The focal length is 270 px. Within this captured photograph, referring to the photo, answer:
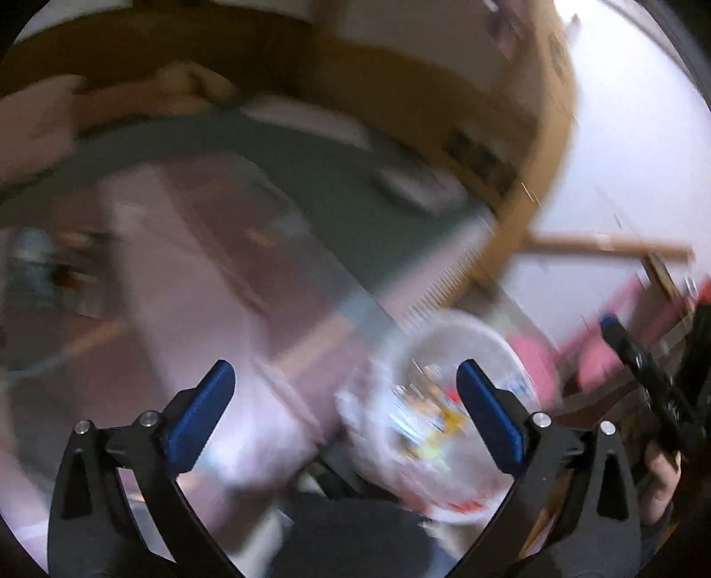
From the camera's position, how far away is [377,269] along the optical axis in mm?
497

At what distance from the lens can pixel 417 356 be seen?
37.1cm

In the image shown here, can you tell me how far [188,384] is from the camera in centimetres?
25.8

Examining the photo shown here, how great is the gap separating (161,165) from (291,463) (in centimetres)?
65.7

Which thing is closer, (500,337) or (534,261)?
(500,337)

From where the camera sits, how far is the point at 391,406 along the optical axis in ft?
0.852

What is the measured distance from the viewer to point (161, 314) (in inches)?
11.69

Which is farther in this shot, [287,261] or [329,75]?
[329,75]

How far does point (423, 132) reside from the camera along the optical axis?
1078 mm

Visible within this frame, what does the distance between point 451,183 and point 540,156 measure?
0.384 m

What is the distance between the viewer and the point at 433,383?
40.1 cm

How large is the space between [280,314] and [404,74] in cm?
126.1

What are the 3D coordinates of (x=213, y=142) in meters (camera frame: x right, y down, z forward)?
(-0.372, -0.408, 0.635)

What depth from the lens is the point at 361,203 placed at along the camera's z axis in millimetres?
644

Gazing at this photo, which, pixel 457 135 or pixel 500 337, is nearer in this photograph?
pixel 500 337

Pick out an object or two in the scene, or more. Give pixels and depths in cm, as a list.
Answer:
- bin [508, 354]: 36.1 cm

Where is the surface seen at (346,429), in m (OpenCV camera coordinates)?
(0.002, 0.166, 0.287)

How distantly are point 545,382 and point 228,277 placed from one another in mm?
1254
